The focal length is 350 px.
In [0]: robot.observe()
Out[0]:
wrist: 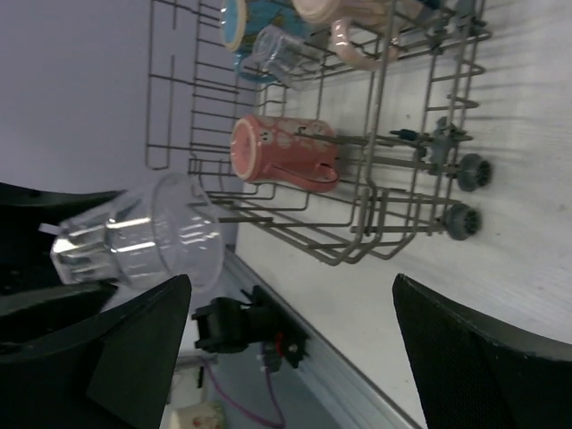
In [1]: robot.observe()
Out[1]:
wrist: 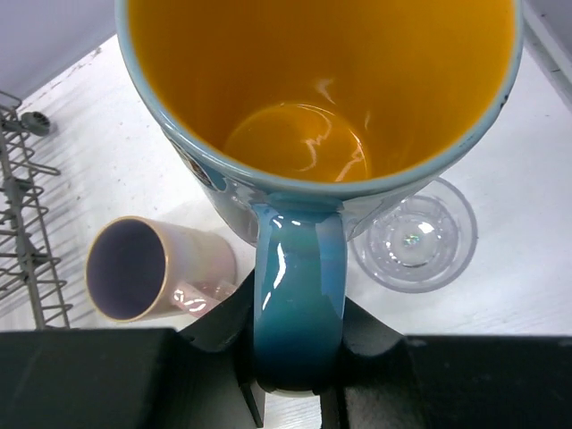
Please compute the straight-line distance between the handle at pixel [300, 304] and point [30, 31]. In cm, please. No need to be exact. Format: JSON {"value_cm": 61}
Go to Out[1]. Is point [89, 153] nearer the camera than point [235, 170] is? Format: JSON {"value": false}
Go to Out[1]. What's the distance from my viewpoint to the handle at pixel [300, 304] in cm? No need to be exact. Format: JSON {"value_cm": 7}
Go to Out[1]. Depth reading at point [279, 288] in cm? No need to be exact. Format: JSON {"value_cm": 7}
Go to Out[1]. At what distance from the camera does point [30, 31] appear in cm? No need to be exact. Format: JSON {"value_cm": 48}
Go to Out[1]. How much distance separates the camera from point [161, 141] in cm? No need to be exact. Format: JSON {"value_cm": 44}
